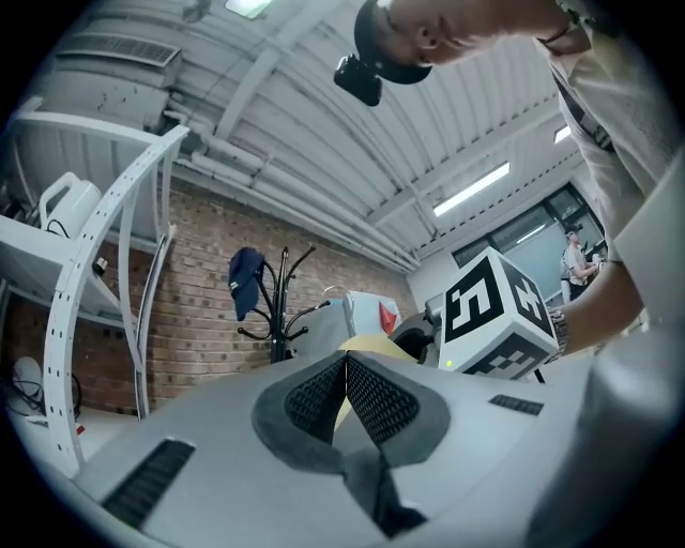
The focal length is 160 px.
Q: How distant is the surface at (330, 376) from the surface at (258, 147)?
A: As the crow flies, the surface at (258, 147) to the surface at (330, 376) is 1.74 m.
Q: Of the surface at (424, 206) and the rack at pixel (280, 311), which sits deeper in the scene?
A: Out of the surface at (424, 206) and the rack at pixel (280, 311), the one further from the camera is the surface at (424, 206).
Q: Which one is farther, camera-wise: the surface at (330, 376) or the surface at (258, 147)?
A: When the surface at (330, 376) and the surface at (258, 147) are compared by camera distance, the farther is the surface at (258, 147).
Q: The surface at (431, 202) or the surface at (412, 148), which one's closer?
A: Between the surface at (412, 148) and the surface at (431, 202), the lens is nearest to the surface at (412, 148).
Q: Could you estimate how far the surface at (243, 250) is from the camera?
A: Along the camera's viewing axis, the surface at (243, 250) is 0.56 m out.
